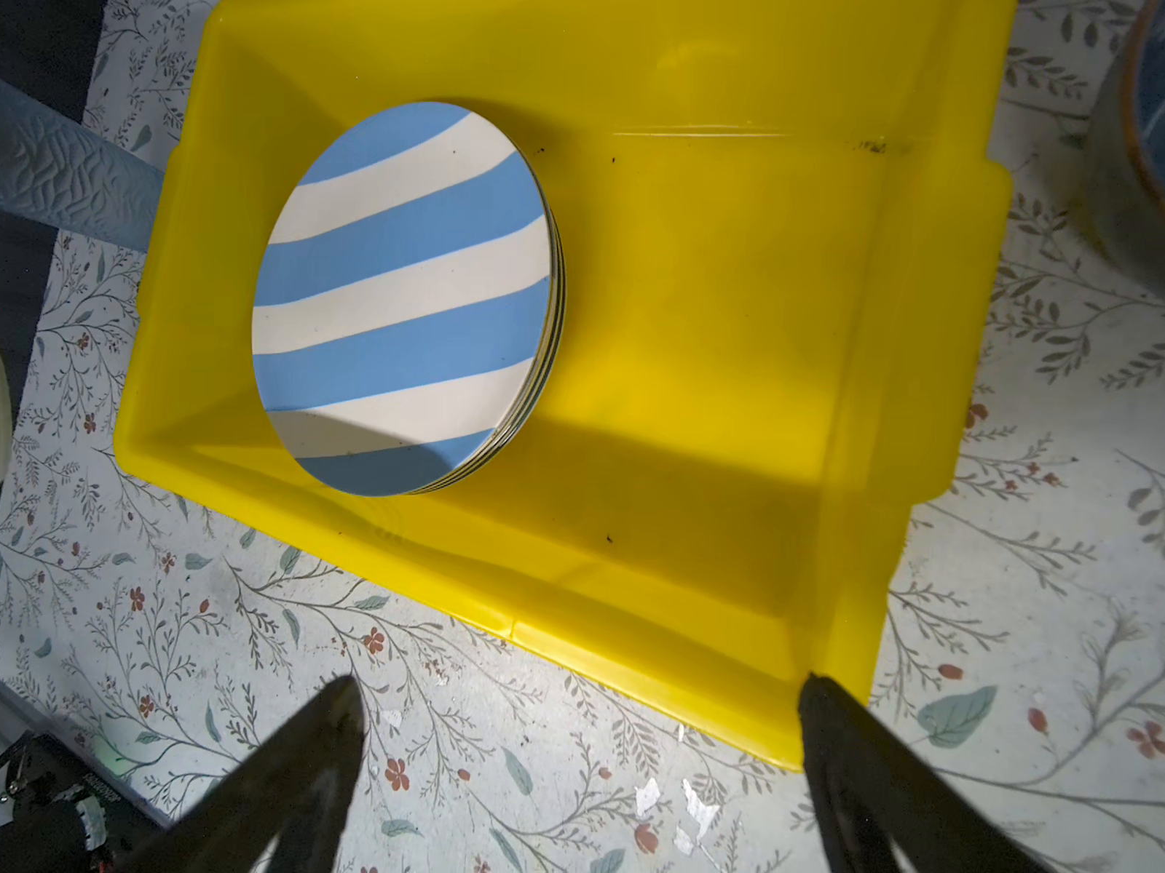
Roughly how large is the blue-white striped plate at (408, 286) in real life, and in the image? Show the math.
Real span: about 20.2 cm
Edge pixels: (392, 109), (420, 490)
Apparent span = sqrt((420 - 392)^2 + (490 - 109)^2) = 382 px
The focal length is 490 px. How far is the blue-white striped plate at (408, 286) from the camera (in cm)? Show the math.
Distance from the camera = focal length * real span / apparent span = 490 * 20.2 / 382 = 25.9 cm
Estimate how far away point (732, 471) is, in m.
0.24
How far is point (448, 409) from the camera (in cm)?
25.1
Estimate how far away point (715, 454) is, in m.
0.24
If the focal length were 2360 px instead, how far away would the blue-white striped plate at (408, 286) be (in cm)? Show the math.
Distance from the camera = focal length * real span / apparent span = 2360 * 20.2 / 382 = 124.8 cm
